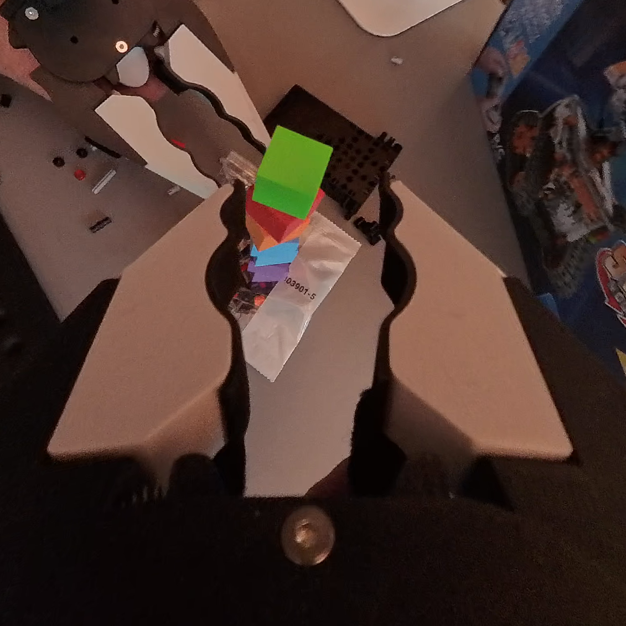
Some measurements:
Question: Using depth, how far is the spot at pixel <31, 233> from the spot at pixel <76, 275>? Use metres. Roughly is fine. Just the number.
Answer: 0.05

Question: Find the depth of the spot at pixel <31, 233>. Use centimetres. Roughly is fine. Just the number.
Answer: 33

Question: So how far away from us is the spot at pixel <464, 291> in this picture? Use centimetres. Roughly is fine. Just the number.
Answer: 9

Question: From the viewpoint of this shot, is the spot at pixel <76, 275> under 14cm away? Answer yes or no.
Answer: No

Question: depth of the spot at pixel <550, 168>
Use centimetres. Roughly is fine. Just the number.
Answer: 30

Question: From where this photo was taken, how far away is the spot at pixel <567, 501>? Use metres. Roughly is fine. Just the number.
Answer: 0.06

